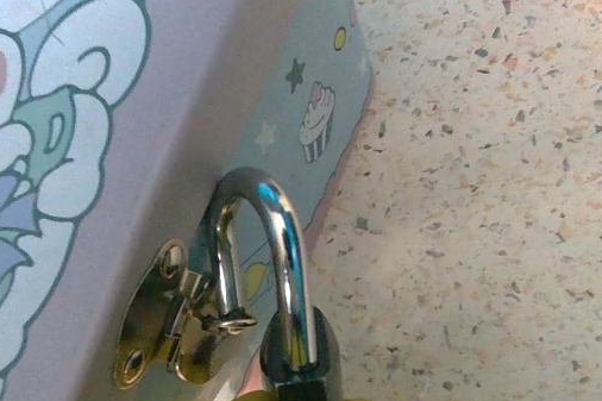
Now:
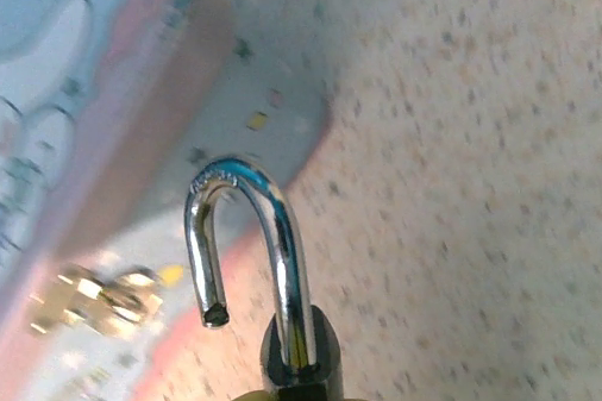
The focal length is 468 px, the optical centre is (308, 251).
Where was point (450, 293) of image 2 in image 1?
[530, 342]
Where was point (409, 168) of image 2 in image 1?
[457, 196]
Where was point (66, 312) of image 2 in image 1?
moved
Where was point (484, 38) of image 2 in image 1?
[526, 54]
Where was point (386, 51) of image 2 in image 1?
[410, 68]
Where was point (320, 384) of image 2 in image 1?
on the gripper
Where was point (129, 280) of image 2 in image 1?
moved
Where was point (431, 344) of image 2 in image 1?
out of view
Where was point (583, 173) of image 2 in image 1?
out of view
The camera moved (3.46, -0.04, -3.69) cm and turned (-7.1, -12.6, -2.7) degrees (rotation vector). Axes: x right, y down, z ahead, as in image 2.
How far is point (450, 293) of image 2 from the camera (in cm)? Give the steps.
Same point in image 1: (530, 342)
Lens distortion: small
With the camera's turn undone = (530, 342) rotated by (7.1, 12.6, 2.7) degrees = (663, 306)
Disparity in x = 663 - 450 = 213 px
Pixels from centre = 663 - 308 = 355 px
Depth = (focal length * move right - pixels from centre * move ahead) / disparity = (468 * 3.46 - 355 * (-3.69)) / 213 = (1619.28 - (-1309.95)) / 213 = 2929.23 / 213 = 13.8 cm
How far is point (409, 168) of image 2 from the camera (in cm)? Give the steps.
Same point in image 1: (457, 196)
Lens distortion: small
With the camera's turn undone = (457, 196) rotated by (7.1, 12.6, 2.7) degrees = (591, 137)
Disparity in x = 591 - 409 = 182 px
Pixels from centre = 591 - 308 = 283 px
Depth = (focal length * move right - pixels from centre * move ahead) / disparity = (468 * 3.46 - 283 * (-3.69)) / 182 = (1619.28 - (-1044.27)) / 182 = 2663.55 / 182 = 14.6 cm
